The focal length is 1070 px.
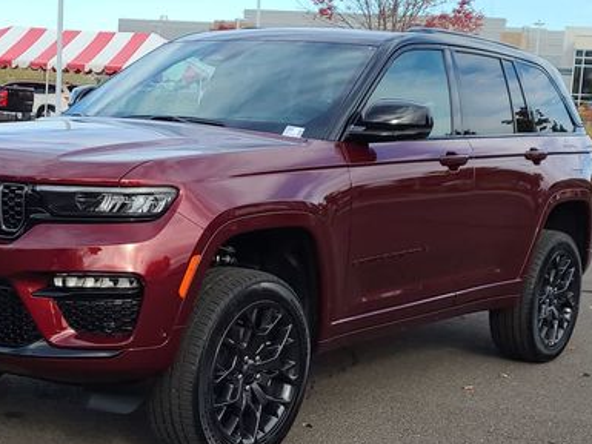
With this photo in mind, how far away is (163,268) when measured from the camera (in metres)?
3.85

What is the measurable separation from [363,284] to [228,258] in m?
0.73

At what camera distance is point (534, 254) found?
6.39 meters

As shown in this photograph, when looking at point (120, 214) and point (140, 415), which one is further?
point (140, 415)

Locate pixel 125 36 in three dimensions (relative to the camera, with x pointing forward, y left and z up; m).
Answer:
(35.30, 5.62, 6.12)

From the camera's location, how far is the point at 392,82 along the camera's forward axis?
17.2 feet

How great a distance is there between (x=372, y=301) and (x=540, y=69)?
100 inches

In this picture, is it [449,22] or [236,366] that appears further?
[449,22]

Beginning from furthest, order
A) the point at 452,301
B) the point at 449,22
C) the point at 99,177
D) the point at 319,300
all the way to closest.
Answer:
the point at 449,22 → the point at 452,301 → the point at 319,300 → the point at 99,177

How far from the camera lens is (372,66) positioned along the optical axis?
16.9ft

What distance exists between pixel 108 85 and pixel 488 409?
266 cm

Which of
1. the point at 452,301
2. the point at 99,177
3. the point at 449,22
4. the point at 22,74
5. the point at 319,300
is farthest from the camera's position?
the point at 22,74

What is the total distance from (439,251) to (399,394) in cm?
81

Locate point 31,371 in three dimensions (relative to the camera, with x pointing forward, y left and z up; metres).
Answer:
(3.87, 0.97, -0.55)

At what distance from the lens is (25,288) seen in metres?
3.80

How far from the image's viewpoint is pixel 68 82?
134 feet

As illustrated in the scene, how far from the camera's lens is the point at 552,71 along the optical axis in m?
7.06

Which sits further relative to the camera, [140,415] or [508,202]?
[508,202]

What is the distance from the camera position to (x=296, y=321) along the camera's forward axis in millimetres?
4465

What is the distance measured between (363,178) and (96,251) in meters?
1.50

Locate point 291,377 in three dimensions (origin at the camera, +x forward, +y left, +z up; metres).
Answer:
(4.49, 0.02, -0.65)

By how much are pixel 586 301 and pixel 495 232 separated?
3130mm

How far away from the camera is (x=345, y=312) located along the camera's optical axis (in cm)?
486
